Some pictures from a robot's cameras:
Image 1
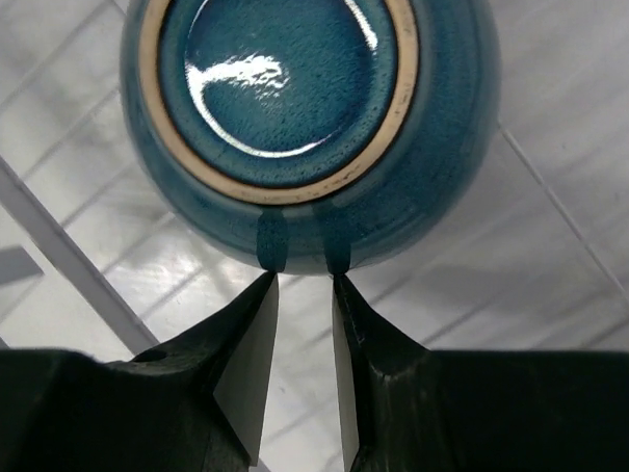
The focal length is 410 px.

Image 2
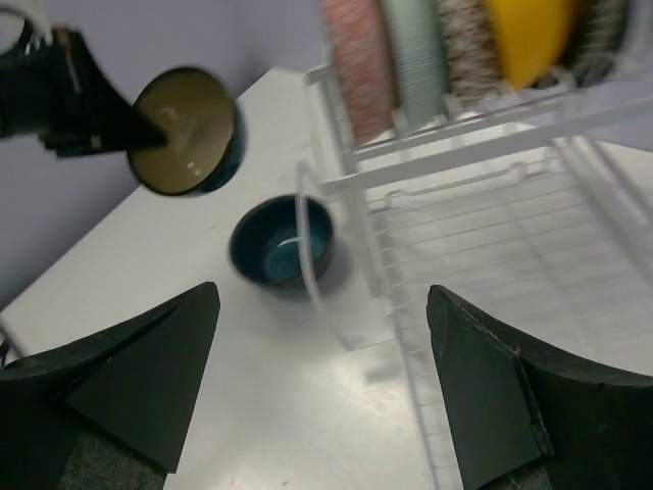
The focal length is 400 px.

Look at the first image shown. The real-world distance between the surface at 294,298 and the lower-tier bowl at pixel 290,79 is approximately 12 cm.
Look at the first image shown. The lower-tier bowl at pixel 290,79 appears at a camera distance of 12 cm.
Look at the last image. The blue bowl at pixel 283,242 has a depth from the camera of 57 cm.
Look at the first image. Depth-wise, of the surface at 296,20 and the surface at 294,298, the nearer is the surface at 296,20.
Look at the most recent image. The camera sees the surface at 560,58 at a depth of 26 cm.
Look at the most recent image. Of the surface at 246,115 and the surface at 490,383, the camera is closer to the surface at 490,383.
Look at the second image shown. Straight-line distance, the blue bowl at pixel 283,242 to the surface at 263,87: 44 cm.
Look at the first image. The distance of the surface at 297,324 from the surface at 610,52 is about 19 cm.
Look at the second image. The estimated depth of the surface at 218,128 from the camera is 37 cm.
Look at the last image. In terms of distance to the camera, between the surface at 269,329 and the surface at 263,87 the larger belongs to the surface at 263,87.
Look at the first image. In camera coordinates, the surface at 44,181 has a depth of 22 cm.
